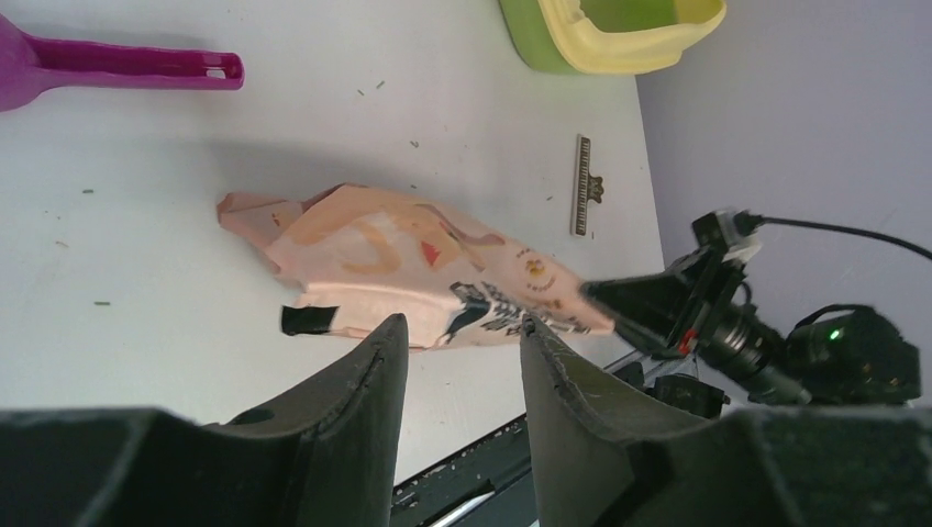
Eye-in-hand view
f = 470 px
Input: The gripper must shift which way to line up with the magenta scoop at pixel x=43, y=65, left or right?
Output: left
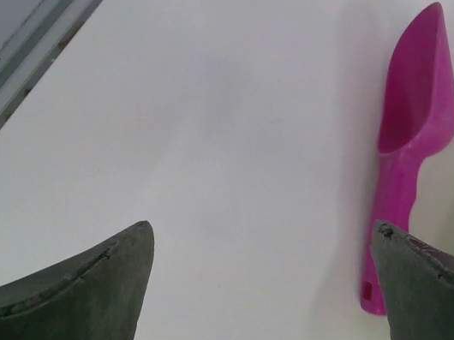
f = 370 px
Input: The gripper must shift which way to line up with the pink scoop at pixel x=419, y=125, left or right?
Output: right
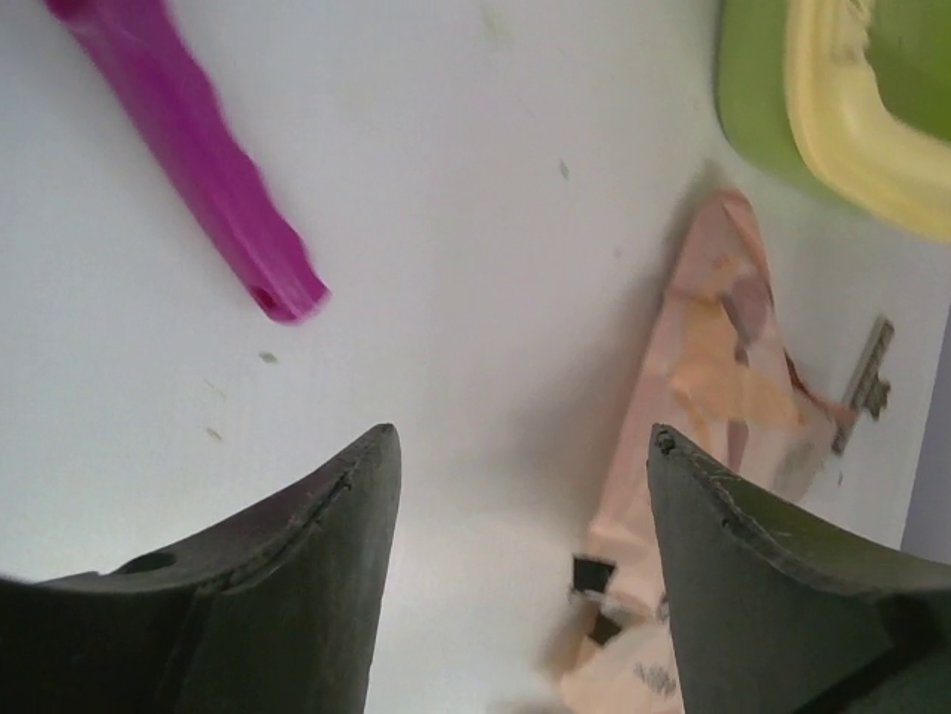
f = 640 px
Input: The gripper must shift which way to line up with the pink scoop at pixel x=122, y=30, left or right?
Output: left
